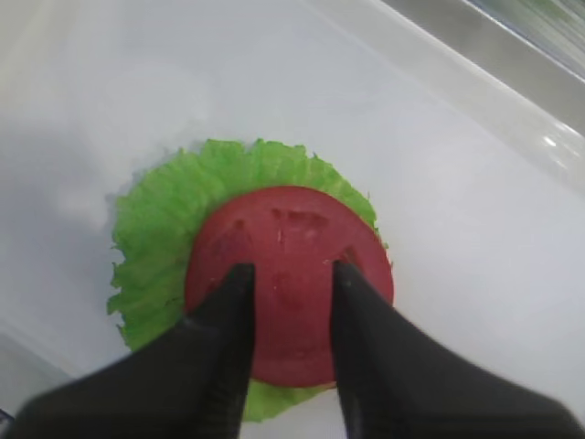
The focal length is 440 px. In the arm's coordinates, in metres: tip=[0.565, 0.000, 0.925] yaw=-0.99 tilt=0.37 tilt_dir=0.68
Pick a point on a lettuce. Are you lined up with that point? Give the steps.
Lettuce: at (150, 232)
Where the gripper would land: (298, 266)
Error right in the picture ≈ -0.062 m
Error up in the picture ≈ 0.012 m
Picture right, in the arm's axes = (cos(yaw), sin(yaw)) = (cos(-0.99), sin(-0.99)) = (0.549, -0.836)
Picture up, in the arm's axes = (-sin(yaw), cos(yaw)) = (0.836, 0.549)
Move = error right * picture right + error up * picture up = -0.062 * (0.549, -0.836) + 0.012 * (0.836, 0.549) = (-0.024, 0.058) m
Target = tip + move = (0.565, 0.000) + (-0.024, 0.058) = (0.541, 0.058) m
Distance to move = sqrt((-0.024)^2 + 0.058^2) = 0.063 m
Lined up (within 0.02 m)? 0.063 >= 0.02, so no
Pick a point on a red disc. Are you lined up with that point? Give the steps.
Red disc: at (288, 238)
Where the gripper would land: (298, 266)
Error right in the picture ≈ -0.005 m
Error up in the picture ≈ 0.011 m
Picture right, in the arm's axes = (cos(yaw), sin(yaw)) = (cos(-0.99), sin(-0.99)) = (0.549, -0.836)
Picture up, in the arm's axes = (-sin(yaw), cos(yaw)) = (0.836, 0.549)
Move = error right * picture right + error up * picture up = -0.005 * (0.549, -0.836) + 0.011 * (0.836, 0.549) = (0.006, 0.010) m
Target = tip + move = (0.565, 0.000) + (0.006, 0.010) = (0.571, 0.010) m
Distance to move = sqrt(0.006^2 + 0.010^2) = 0.012 m
Lined up (within 0.02 m)? 0.012 < 0.02, so yes
